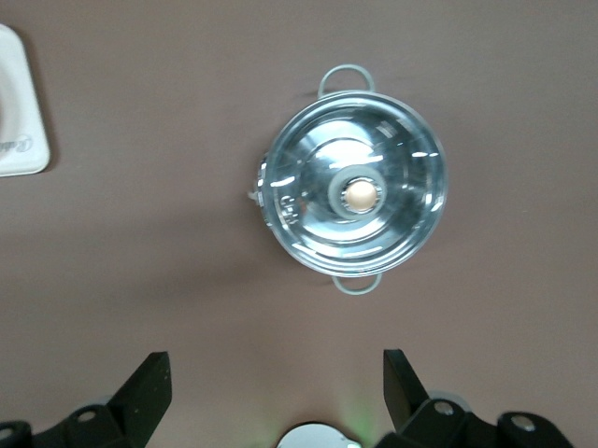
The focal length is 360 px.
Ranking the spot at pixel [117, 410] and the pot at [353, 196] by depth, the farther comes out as the pot at [353, 196].
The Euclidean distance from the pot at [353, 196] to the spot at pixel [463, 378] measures 48.0 centimeters.
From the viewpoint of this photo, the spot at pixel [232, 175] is 59.4 centimeters away.
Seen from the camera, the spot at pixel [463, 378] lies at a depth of 67.9 centimeters.
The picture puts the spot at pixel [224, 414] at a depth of 68.9 centimeters.
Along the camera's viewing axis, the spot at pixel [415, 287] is 63.9 centimeters out.
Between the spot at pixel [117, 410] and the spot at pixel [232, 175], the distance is 50.4 centimeters.
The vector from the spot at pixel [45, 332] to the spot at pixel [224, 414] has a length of 36.2 centimeters.
